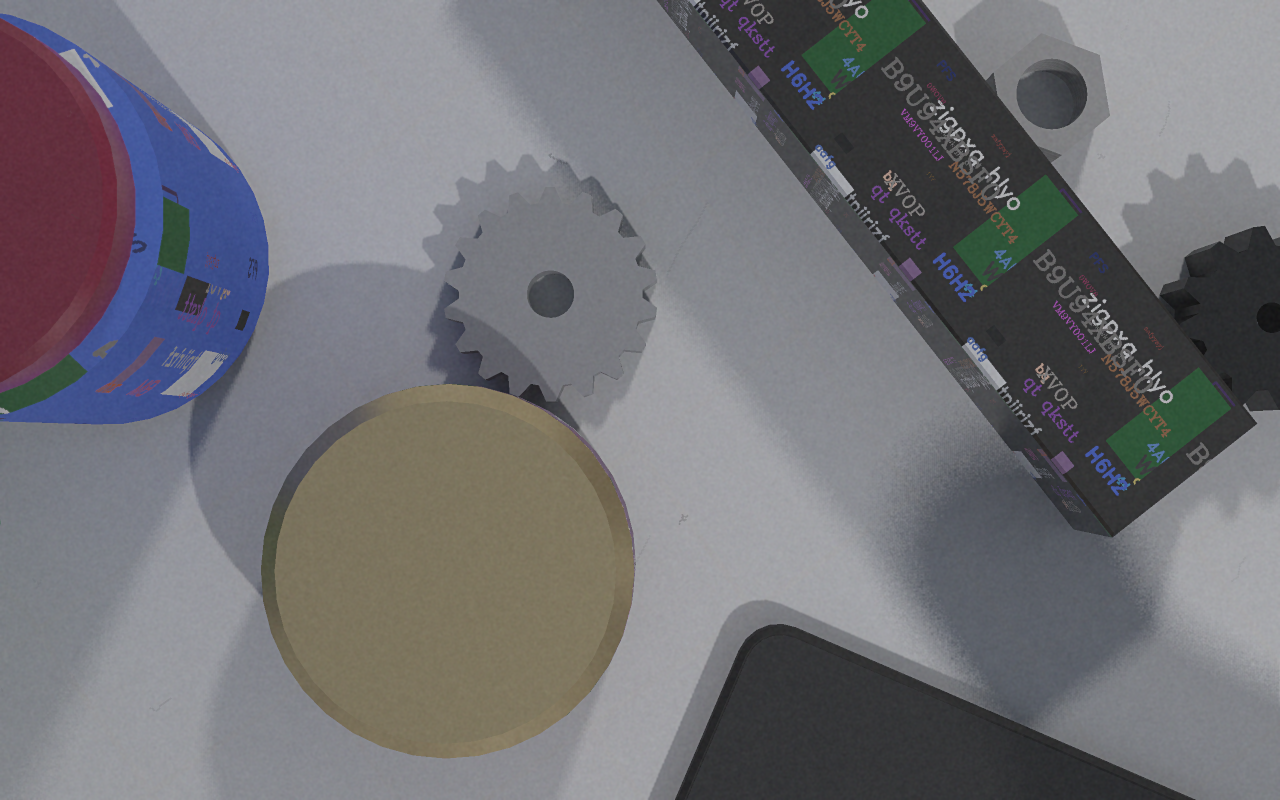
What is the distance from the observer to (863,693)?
1.353 feet

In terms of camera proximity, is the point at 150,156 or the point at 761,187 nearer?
the point at 150,156

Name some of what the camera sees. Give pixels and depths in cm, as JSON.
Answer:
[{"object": "gear", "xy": [537, 255], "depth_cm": 41.5}, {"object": "nut", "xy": [1075, 76], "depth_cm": 41.5}]

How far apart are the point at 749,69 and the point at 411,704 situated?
16.2 centimetres

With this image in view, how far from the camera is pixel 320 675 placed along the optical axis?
1.269 ft

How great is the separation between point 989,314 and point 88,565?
0.739 feet

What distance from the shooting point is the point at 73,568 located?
1.388 feet

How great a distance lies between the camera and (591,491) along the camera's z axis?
38.7cm

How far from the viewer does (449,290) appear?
1.391 ft

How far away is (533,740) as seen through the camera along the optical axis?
42.1 centimetres

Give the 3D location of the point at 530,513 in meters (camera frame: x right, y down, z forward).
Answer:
(-0.025, 0.026, 0.387)

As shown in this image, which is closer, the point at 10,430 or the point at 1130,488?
the point at 1130,488

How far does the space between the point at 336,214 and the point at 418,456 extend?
73 mm

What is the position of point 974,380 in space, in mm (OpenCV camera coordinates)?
(78, -5, 400)

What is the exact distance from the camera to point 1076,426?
0.385 m

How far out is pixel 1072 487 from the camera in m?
0.385

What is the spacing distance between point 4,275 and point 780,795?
0.215 m

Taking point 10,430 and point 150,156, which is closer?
point 150,156
